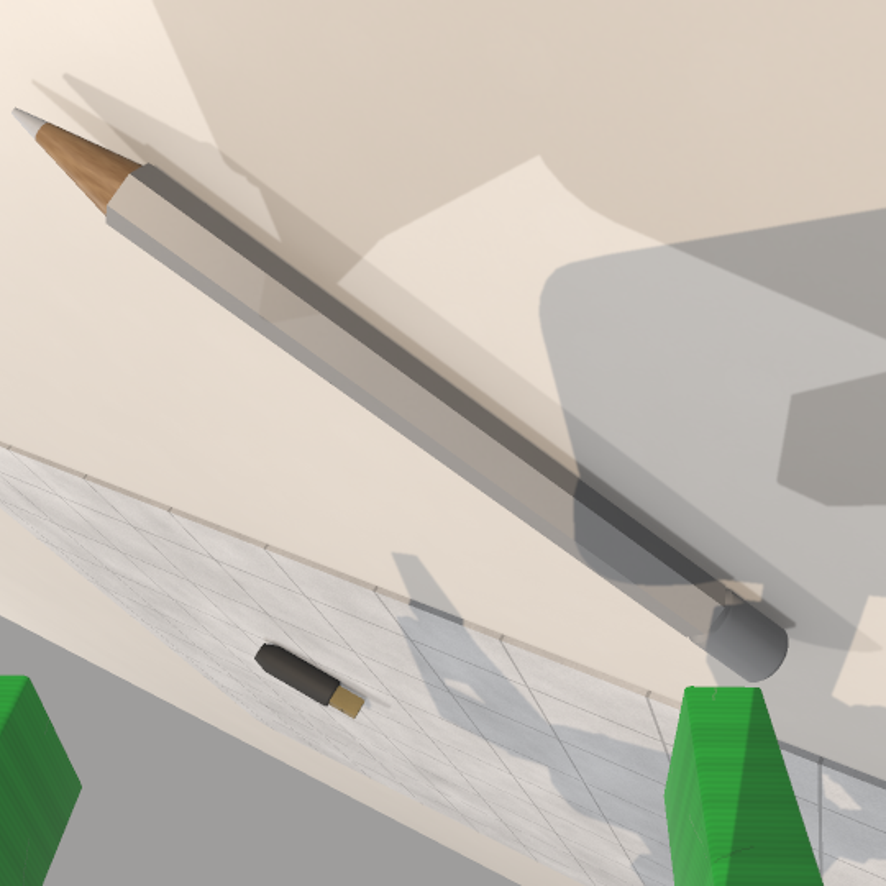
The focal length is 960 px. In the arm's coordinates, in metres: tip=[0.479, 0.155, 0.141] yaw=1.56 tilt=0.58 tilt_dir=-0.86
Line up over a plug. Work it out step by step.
Plug: pixel (307, 680)
Going straight down, the gripper lands at: (577, 375)
Offset right in the image ≈ -0.095 m
Offset up in the image ≈ -0.263 m
Image right, in the arm's axes = (cos(yaw), sin(yaw)) = (cos(1.56), sin(1.56)) = (0.011, 1.000)
Image up, in the arm's axes = (-sin(yaw), cos(yaw)) = (-1.000, 0.011)
Move = offset right × image right + offset up × image up = -0.095 × (0.011, 1.000) + (-0.263) × (-1.000, 0.011) = (0.262, -0.098) m
New position = tip + move = (0.479, 0.155) + (0.262, -0.098) = (0.741, 0.057) m
Length of the move = √(0.262² + (-0.098)²) = 0.280 m
Lined up already (within 0.02 m)? 0.280 ≥ 0.02, so no
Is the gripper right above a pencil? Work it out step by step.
Pencil: pixel (412, 399)
Going straight down, the gripper lands at: (577, 375)
Offset right in the image ≈ -0.023 m
Offset up in the image ≈ -0.012 m
Image right, in the arm's axes = (cos(yaw), sin(yaw)) = (cos(1.56), sin(1.56)) = (0.011, 1.000)
Image up, in the arm's axes = (-sin(yaw), cos(yaw)) = (-1.000, 0.011)
Move = offset right × image right + offset up × image up = -0.023 × (0.011, 1.000) + (-0.012) × (-1.000, 0.011) = (0.012, -0.023) m
New position = tip + move = (0.479, 0.155) + (0.012, -0.023) = (0.491, 0.132) m
Length of the move = √(0.012² + (-0.023)²) = 0.026 m
Lined up (within 0.02 m)? 0.026 ≥ 0.02, so no
